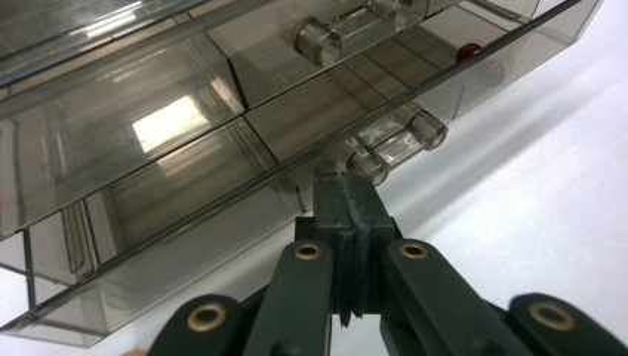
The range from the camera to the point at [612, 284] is 12.9 cm.
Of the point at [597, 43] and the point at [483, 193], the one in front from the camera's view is the point at [483, 193].
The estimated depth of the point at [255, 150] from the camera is 18.2 cm.
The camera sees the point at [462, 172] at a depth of 16.6 cm.
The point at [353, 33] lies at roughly 8.9 cm from the camera.
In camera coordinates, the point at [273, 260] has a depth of 14.8 cm.
